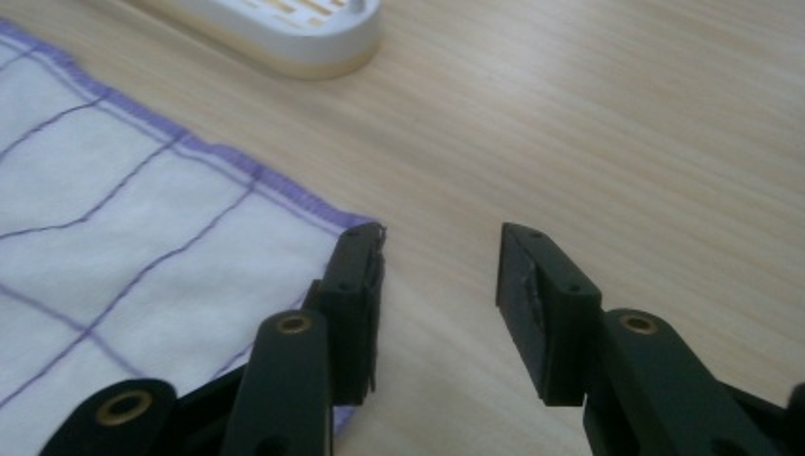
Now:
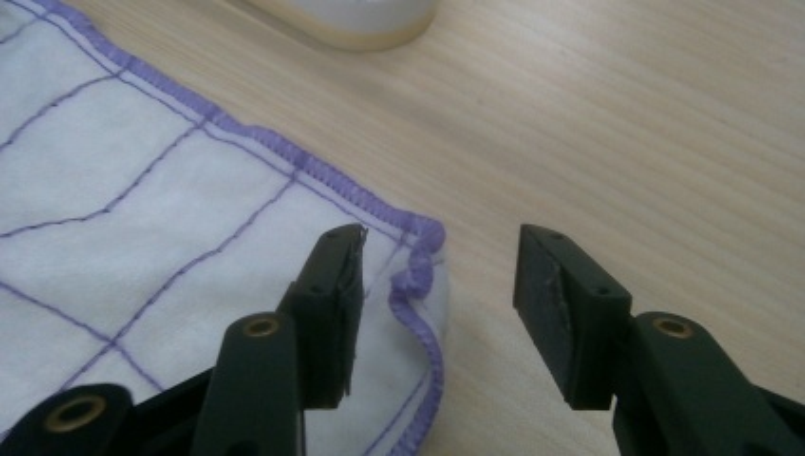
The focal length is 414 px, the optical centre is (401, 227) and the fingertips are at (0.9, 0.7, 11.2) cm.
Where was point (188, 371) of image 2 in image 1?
[154, 353]
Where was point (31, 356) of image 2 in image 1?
[14, 345]
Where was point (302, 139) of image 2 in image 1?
[260, 155]
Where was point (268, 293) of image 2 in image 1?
[227, 284]
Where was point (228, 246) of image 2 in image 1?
[192, 245]
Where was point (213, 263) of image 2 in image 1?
[178, 259]
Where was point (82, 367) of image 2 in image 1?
[60, 354]
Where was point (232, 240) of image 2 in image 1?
[196, 240]
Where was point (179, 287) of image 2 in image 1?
[147, 280]
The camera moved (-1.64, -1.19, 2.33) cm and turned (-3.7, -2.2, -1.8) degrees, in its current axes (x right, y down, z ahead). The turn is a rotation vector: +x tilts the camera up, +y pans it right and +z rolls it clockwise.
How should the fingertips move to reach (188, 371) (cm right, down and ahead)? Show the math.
Match in image 1: (154, 353)
Lens distortion: small
With the camera's turn undone = (154, 353) rotated by (3.7, 2.2, 1.8) degrees = (176, 315)
Parallax in y = 315 − 371 = -56 px
Pixels from centre = 315 − 227 = 88 px
Depth = (focal length × move down − pixels from centre × move ahead) ÷ parallax = (414 × (-1.19) − 88 × 2.33) ÷ (-56) = (-492.66 − 205.04) ÷ (-56) = -697.7 ÷ (-56) = 12.5 cm
Right of the camera = (x − centre x) × depth ÷ focal length = (188 − 401) × 12.5 ÷ 414 = -6.4 cm
Down from the camera = (y − centre y) × depth ÷ focal length = (371 − 227) × 12.5 ÷ 414 = 4.3 cm
From the fingertips = (right, down, depth) − fingertips = (-6.4, 4.3, 12.5) − (0.9, 0.7, 11.2) = (-7.3, 3.6, 1.3) cm
Between the fingers? no
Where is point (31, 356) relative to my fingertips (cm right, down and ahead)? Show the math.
Match in image 1: (14, 345)
Lens distortion: small
With the camera's turn undone = (14, 345) rotated by (3.7, 2.2, 1.8) degrees = (45, 302)
Parallax in y = 302 − 356 = -54 px
Pixels from centre = 302 − 227 = 75 px
Depth = (focal length × move down − pixels from centre × move ahead) ÷ parallax = (414 × (-1.19) − 75 × 2.33) ÷ (-54) = (-492.66 − 174.75) ÷ (-54) = -667.41 ÷ (-54) = 12.4 cm
Right of the camera = (x − centre x) × depth ÷ focal length = (31 − 401) × 12.4 ÷ 414 = -11.1 cm
Down from the camera = (y − centre y) × depth ÷ focal length = (356 − 227) × 12.4 ÷ 414 = 3.9 cm
From the fingertips = (right, down, depth) − fingertips = (-11.1, 3.9, 12.4) − (0.9, 0.7, 11.2) = (-12.0, 3.2, 1.2) cm
Between the fingers? no
